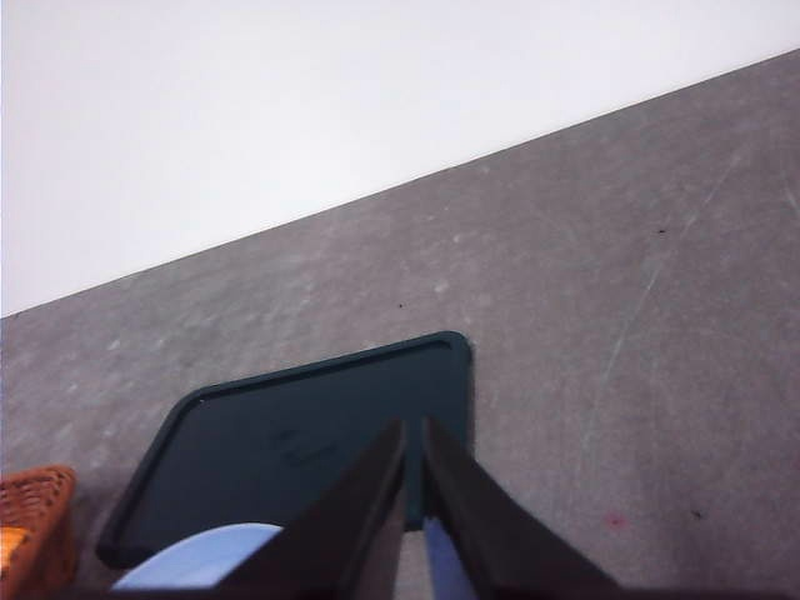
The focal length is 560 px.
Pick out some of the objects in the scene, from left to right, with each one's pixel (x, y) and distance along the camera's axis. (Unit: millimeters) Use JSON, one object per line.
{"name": "orange object", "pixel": [11, 538], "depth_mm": 368}
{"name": "brown wicker basket", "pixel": [36, 500], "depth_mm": 387}
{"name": "light blue plate", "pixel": [201, 560], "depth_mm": 278}
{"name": "black tray", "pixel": [263, 448], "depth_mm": 405}

